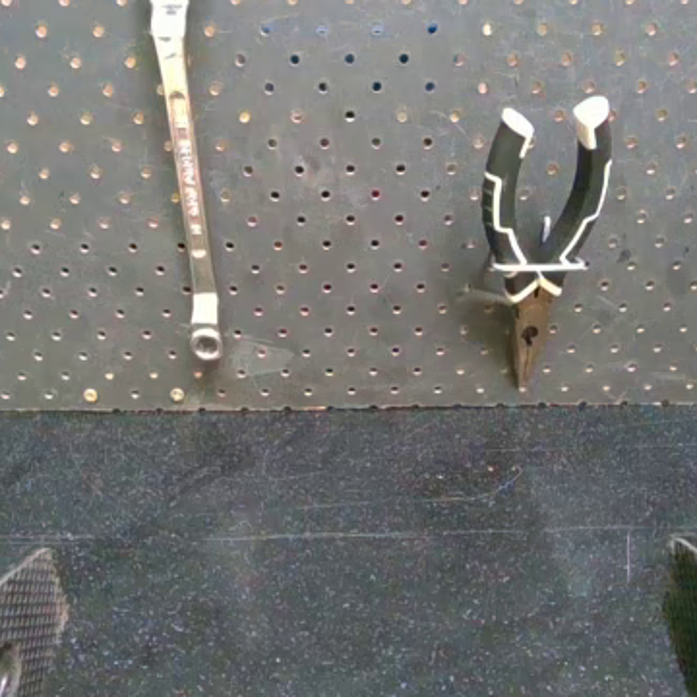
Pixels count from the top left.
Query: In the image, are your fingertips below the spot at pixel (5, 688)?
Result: No.
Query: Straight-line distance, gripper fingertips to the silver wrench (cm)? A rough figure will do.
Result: 28 cm.
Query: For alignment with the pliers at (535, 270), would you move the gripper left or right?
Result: For the pliers at (535, 270), it's right.
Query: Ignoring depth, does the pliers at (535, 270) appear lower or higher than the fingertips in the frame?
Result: The pliers at (535, 270) is higher in the frame.
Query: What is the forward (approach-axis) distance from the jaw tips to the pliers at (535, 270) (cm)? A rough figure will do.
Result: Estimated 23 cm.
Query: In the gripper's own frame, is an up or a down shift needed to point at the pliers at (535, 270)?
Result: It's down in the gripper's frame.
